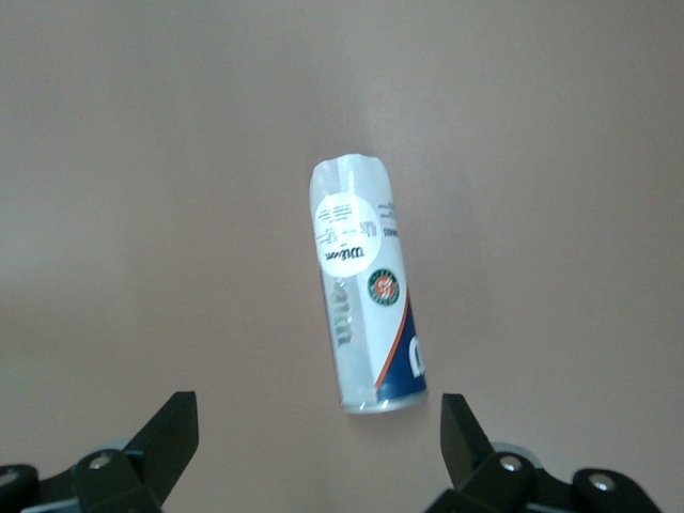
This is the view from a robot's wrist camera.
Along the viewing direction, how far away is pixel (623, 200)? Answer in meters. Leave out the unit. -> 0.378
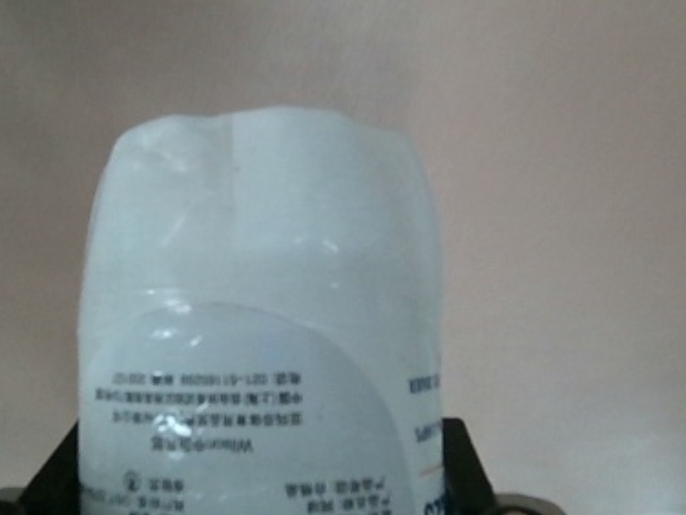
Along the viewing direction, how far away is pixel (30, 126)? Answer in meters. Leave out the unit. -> 0.257
